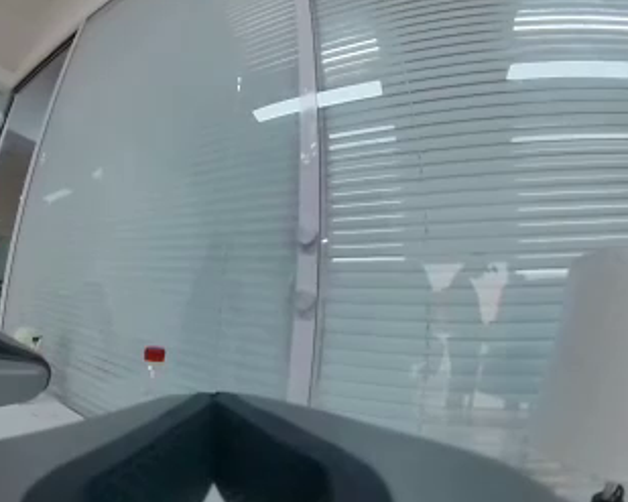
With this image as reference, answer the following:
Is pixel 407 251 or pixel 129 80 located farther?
pixel 129 80

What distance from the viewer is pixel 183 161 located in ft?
1.874

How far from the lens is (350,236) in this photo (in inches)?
18.10

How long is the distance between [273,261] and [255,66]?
0.412 meters

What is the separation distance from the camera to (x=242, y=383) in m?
0.453

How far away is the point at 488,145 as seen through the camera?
43.0cm

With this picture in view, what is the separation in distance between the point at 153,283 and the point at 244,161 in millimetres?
294

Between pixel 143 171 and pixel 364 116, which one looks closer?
pixel 364 116

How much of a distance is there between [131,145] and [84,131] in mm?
267

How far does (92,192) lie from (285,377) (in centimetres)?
65.0

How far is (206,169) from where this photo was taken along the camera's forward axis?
1.813 ft

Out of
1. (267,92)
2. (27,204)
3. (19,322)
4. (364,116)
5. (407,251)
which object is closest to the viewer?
(407,251)

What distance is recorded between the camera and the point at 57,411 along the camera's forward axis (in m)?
0.480

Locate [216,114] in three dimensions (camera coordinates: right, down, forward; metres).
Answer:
(-0.186, -0.282, 0.574)

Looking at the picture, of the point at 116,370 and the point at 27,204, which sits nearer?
the point at 116,370

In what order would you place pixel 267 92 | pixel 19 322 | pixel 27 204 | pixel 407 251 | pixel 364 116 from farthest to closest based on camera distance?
pixel 27 204, pixel 19 322, pixel 267 92, pixel 364 116, pixel 407 251

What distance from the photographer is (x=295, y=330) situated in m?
0.437

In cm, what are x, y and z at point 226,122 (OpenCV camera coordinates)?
(-16.1, -25.6, 56.3)

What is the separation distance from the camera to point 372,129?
0.478 meters

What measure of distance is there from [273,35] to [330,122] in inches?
11.01

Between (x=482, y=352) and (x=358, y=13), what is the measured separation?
601 millimetres

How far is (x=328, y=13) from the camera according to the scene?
54.5cm

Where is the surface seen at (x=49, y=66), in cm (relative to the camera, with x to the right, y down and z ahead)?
(-125.8, -97.9, 101.9)
